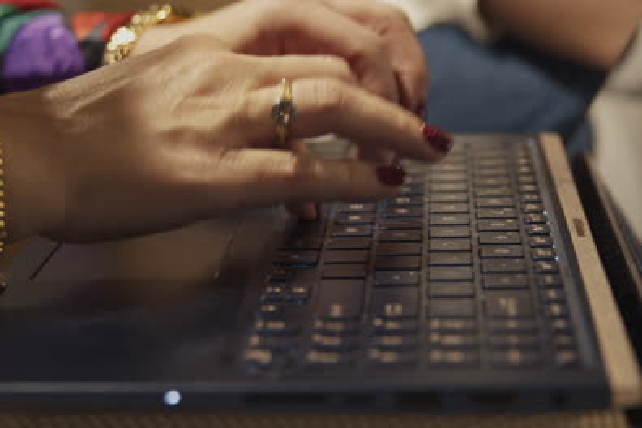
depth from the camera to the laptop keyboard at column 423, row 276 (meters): 0.369
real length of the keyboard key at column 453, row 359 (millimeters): 13
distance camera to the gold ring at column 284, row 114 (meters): 0.404
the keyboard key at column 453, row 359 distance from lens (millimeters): 322
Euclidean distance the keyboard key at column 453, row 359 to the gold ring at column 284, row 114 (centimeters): 11.9
